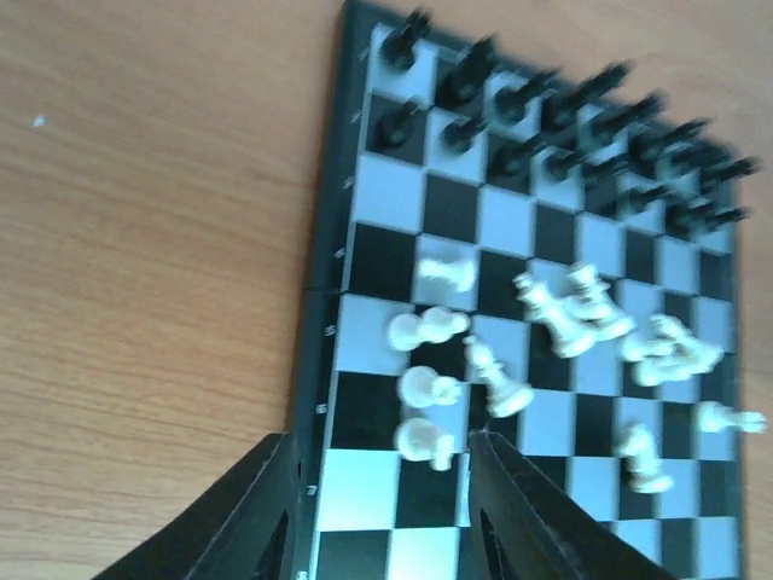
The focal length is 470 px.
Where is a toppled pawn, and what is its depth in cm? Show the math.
Location: (419, 440)
Opposite edges: (419, 460), (432, 423)
Apparent size = √((432 − 419)² + (460 − 423)²) = 39 px
Physical size ≈ 1.7 cm
Distance = focal length × physical size / apparent size = 470 × 1.7 / 39 = 20.5 cm
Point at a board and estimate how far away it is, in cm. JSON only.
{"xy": [384, 516], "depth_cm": 19.6}
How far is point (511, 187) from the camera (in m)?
0.241
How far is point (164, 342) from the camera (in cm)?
18.6
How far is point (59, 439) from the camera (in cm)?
16.9
